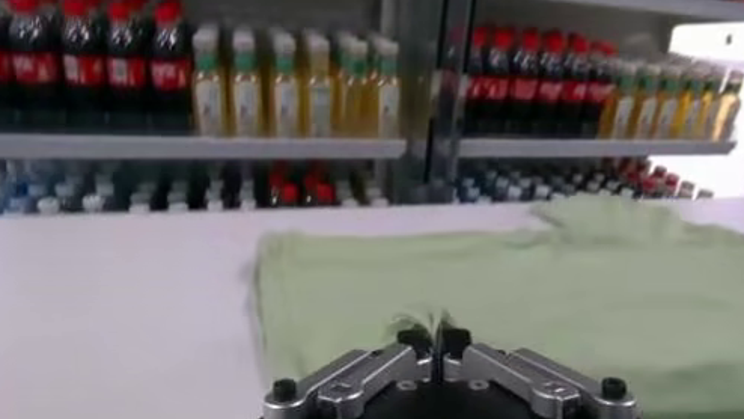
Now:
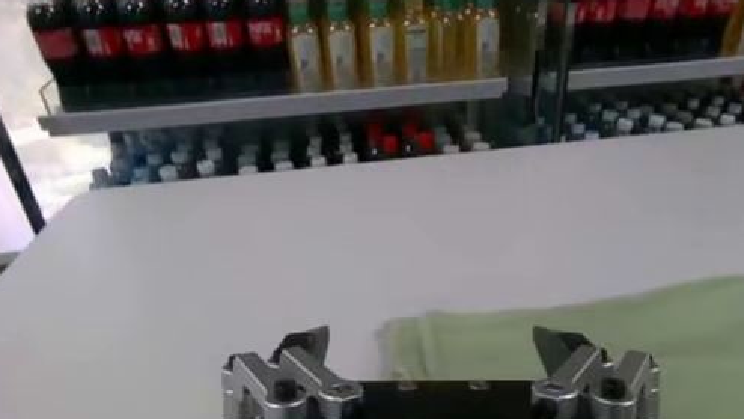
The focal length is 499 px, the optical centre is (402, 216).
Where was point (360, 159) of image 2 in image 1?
[259, 205]
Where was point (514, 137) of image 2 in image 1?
[409, 196]
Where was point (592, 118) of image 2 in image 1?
[488, 184]
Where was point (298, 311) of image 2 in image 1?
[116, 350]
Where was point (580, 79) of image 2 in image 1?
[475, 147]
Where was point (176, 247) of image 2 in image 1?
[5, 282]
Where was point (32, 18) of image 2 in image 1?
out of view
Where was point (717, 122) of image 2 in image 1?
[595, 197]
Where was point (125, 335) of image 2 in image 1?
out of view
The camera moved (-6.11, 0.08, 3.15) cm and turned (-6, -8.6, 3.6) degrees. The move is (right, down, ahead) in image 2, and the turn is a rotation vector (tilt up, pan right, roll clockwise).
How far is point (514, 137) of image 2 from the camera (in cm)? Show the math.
Same point in image 1: (409, 196)
Lens distortion: small
Without the rotation = (409, 196) rotated by (6, 8.6, -3.6) degrees = (482, 140)
Disparity in x = 482 - 514 = -32 px
Pixels from centre = 482 - 402 = 80 px
Depth = (focal length × move right - pixels from centre × move ahead) / disparity = (499 × (-6.11) - 80 × 3.15) / (-32) = (-3048.89 - 252) / (-32) = -3300.89 / (-32) = 103.2 cm
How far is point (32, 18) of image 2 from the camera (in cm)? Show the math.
Same point in image 1: out of view, so can't triangulate
Depth by eye ≈ 83.8 cm
